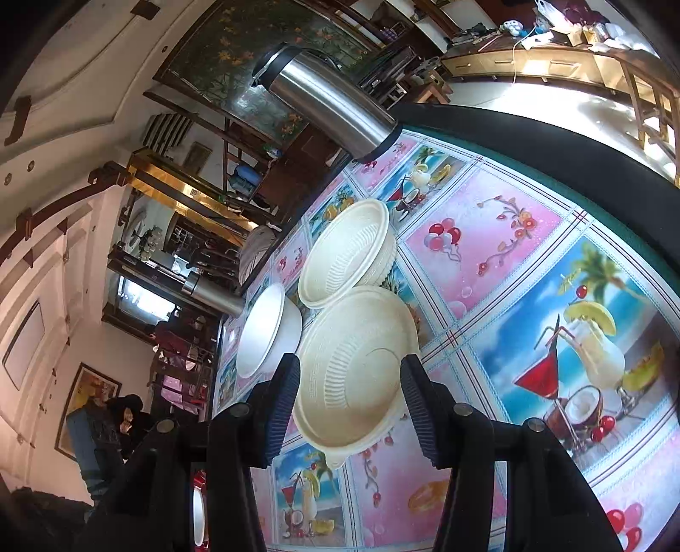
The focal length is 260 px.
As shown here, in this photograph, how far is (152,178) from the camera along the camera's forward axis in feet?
8.057

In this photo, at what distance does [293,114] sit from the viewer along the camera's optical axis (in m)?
2.601

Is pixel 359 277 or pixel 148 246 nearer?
pixel 359 277

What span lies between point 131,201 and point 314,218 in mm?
4010

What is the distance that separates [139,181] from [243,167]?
4.967 feet

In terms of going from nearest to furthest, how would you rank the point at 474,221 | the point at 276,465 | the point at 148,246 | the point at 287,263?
the point at 474,221 < the point at 276,465 < the point at 287,263 < the point at 148,246

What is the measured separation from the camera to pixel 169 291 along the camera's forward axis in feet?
12.121

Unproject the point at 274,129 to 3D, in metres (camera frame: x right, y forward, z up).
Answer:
(-0.882, 2.661, 1.985)

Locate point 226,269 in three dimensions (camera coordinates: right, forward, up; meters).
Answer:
(-2.646, 5.321, 0.493)

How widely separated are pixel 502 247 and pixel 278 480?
1.171 ft

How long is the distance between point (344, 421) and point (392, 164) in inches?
15.10

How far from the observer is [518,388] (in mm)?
132

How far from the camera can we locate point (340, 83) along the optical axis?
14.04 inches

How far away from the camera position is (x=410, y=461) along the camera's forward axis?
0.164 meters

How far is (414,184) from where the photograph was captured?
1.059 feet

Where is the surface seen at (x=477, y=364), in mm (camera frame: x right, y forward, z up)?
(92, 163, -51)

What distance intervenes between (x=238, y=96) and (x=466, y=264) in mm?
3462

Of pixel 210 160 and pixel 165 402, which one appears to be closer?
pixel 165 402

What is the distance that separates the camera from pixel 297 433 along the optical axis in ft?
0.910

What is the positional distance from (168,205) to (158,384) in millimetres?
2275

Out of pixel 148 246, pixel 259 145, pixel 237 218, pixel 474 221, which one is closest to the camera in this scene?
pixel 474 221

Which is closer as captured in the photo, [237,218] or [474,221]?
[474,221]

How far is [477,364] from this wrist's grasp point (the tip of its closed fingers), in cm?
9.8

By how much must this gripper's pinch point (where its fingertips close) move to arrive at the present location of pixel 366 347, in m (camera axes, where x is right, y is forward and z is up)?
(0.019, 0.127, -0.019)

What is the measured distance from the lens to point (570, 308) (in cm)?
12.2

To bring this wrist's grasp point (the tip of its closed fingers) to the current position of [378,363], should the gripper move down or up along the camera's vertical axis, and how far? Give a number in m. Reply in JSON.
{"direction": "down", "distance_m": 0.030}

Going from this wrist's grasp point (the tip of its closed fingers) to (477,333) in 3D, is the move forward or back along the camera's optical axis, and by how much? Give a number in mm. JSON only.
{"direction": "forward", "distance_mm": 45}
